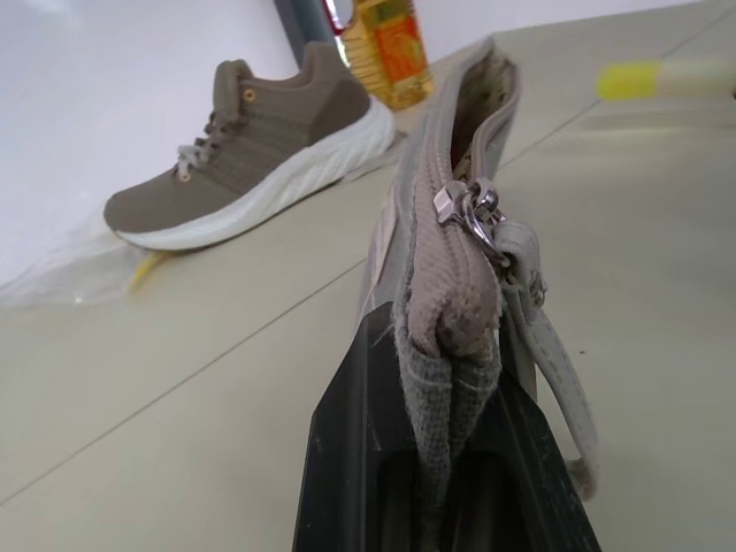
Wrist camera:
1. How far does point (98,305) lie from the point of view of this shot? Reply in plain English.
The camera is 375 mm from point (98,305).
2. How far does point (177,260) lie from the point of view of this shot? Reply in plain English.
The camera is 396 mm from point (177,260).
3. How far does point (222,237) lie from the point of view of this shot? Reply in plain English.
The camera is 385 mm from point (222,237).
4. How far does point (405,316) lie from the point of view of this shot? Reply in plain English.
The camera is 65 mm from point (405,316).
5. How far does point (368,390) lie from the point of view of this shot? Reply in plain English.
The camera is 65 mm from point (368,390).
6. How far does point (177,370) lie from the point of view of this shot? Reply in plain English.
The camera is 255 mm from point (177,370).
